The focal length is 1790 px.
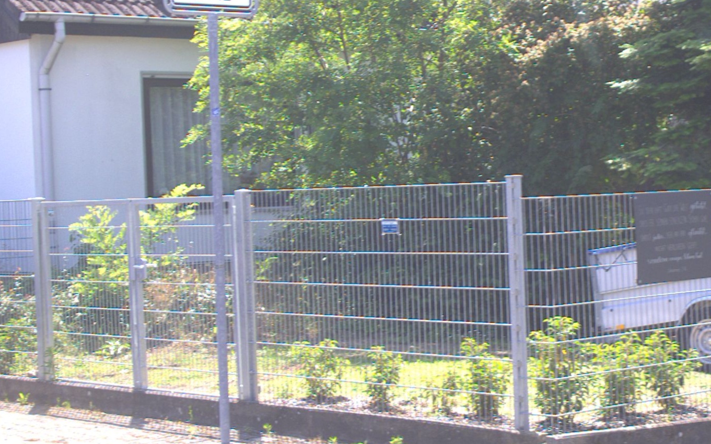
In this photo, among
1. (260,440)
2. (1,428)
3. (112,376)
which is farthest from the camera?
(112,376)

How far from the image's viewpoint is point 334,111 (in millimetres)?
17625

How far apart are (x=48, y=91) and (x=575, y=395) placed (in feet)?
34.7

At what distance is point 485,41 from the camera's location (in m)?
17.1

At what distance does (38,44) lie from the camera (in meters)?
19.5

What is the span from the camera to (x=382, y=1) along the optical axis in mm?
16943

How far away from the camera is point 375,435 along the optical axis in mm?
10931

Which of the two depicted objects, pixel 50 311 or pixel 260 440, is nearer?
pixel 260 440

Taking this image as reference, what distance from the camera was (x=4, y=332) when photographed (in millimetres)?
15091

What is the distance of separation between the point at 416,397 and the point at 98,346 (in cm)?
551

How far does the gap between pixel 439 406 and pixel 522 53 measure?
6.40m

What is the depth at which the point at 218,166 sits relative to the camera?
69.7ft

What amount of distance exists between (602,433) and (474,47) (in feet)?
24.7

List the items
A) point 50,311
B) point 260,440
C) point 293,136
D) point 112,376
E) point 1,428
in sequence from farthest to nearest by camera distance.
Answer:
point 293,136 → point 50,311 → point 112,376 → point 1,428 → point 260,440

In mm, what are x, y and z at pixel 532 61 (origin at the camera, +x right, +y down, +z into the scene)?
(1709, -1544, 17245)

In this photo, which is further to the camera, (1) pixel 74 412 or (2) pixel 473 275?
(2) pixel 473 275

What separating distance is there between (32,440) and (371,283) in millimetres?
6632

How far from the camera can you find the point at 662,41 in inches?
666

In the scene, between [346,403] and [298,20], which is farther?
[298,20]

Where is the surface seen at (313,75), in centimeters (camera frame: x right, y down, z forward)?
(-41, -143, 1766)

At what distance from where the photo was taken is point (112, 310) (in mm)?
17525

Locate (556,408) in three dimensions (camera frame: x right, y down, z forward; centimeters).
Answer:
(116, 107, 1029)

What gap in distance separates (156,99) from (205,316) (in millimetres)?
4164
